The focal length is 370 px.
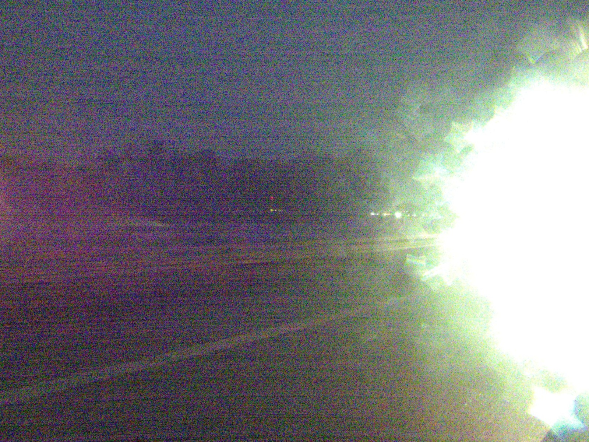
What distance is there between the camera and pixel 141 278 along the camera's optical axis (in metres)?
7.70

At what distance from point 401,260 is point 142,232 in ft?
183

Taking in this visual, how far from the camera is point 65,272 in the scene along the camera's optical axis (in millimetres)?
6930

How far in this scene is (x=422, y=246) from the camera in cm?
1712

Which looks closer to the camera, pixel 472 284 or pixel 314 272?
pixel 472 284

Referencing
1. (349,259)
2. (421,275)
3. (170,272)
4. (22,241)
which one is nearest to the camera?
(170,272)

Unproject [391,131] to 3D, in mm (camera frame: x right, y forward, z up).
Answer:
(662, 2468, 584)

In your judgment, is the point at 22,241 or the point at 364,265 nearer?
the point at 364,265

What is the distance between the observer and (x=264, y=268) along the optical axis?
388 inches

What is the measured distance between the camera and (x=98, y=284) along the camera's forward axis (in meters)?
7.20

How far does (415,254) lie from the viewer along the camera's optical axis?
14858 mm

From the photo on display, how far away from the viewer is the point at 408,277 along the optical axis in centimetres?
992

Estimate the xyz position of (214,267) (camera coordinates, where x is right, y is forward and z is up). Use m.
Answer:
(-1.97, 8.99, -1.10)

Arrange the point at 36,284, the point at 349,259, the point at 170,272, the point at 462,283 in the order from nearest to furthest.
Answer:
1. the point at 36,284
2. the point at 170,272
3. the point at 462,283
4. the point at 349,259

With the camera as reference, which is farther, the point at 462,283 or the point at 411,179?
the point at 462,283

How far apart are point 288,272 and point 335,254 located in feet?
7.79

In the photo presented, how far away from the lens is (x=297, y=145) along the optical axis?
7.14 ft

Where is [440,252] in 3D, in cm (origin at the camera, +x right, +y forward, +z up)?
(648, 1623, -135)

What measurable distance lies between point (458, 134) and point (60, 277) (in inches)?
285

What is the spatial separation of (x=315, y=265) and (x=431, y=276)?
10.7 ft

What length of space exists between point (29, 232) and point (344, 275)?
60.9m

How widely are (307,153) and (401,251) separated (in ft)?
44.4

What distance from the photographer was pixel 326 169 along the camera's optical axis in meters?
2.58
